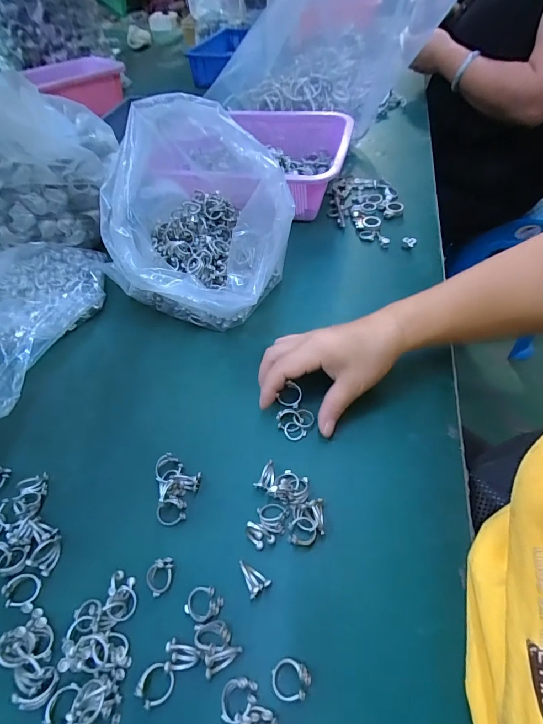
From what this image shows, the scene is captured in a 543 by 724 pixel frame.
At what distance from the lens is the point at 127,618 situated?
258mm

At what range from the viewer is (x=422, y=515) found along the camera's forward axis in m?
0.290

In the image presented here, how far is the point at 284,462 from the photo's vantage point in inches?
12.65

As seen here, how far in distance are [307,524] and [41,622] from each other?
0.642 feet

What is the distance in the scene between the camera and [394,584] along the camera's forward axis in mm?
264

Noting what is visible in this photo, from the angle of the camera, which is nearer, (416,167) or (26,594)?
(26,594)

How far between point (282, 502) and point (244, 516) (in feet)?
0.105

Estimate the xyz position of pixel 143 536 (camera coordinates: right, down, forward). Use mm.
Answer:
(-103, 140, 294)

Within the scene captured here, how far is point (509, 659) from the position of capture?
17.5 cm

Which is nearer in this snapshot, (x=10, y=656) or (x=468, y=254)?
(x=10, y=656)

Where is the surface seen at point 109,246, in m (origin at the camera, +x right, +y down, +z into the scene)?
(-0.154, -0.110, 0.351)

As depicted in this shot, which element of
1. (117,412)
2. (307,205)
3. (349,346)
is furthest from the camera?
(307,205)

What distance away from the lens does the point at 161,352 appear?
418mm

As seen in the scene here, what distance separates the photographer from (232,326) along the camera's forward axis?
426 mm

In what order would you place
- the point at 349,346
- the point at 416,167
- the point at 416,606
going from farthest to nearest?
1. the point at 416,167
2. the point at 349,346
3. the point at 416,606

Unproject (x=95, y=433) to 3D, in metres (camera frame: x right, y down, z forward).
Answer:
(-0.169, 0.069, 0.354)

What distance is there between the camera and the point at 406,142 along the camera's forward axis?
2.212 feet

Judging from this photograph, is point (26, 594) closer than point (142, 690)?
No

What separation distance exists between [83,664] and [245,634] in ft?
0.341

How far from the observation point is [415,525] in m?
0.286

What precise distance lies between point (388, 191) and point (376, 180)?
3.4 centimetres

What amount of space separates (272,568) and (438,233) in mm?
466

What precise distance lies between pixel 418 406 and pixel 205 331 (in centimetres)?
24.3
